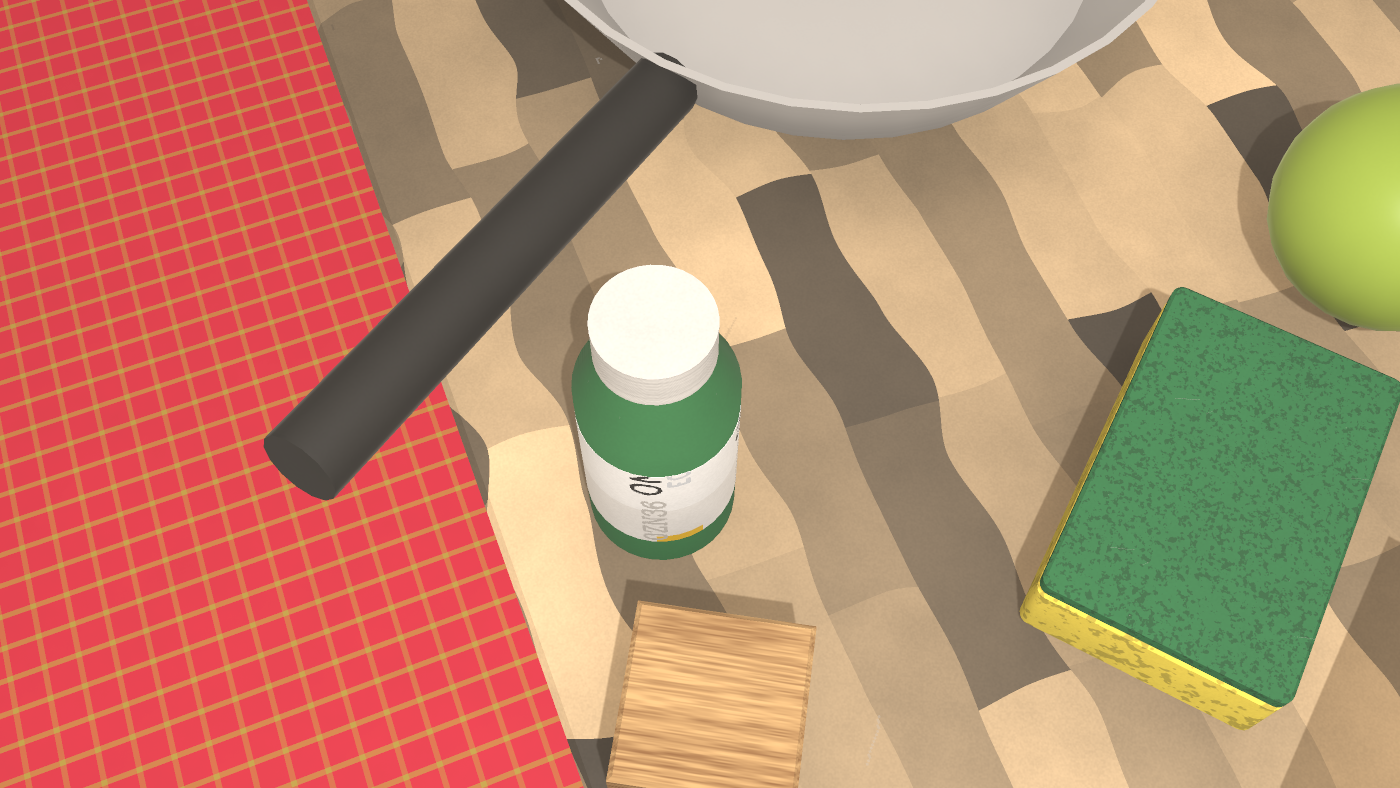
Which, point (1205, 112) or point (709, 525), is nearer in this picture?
point (709, 525)

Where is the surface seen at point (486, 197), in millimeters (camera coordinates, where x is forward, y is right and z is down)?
(450, -69, -64)

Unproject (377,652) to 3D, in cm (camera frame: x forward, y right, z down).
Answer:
(115.6, -27.0, 21.6)

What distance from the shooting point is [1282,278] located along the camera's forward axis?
43.8cm

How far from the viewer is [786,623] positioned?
1.117ft

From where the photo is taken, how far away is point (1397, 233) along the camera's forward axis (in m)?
0.379

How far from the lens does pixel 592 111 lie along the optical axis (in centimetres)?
40.6

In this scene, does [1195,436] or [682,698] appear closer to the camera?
[682,698]

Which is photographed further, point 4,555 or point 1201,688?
point 4,555

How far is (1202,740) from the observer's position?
37.2cm

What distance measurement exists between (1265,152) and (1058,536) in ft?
0.566

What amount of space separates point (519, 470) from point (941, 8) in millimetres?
221

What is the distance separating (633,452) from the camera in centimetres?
33.1

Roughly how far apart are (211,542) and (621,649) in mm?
912

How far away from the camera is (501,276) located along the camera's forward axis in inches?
14.48

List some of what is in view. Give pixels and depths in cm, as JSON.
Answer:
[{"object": "bottle", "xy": [658, 413], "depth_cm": 32.2}]

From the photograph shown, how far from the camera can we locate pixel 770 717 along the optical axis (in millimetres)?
329

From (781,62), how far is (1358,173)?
185mm
